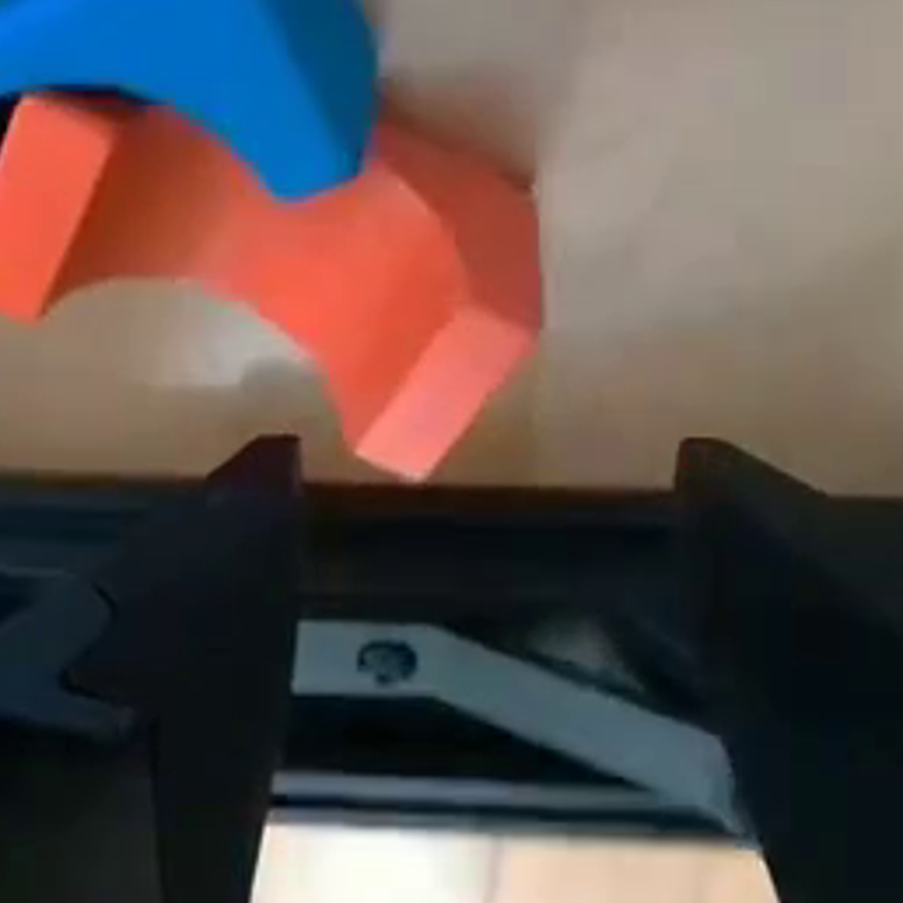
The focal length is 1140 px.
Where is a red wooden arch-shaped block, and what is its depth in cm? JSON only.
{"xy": [386, 267], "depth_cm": 12.8}
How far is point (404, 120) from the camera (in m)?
0.139
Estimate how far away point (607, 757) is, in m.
0.169
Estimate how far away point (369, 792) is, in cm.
18.6
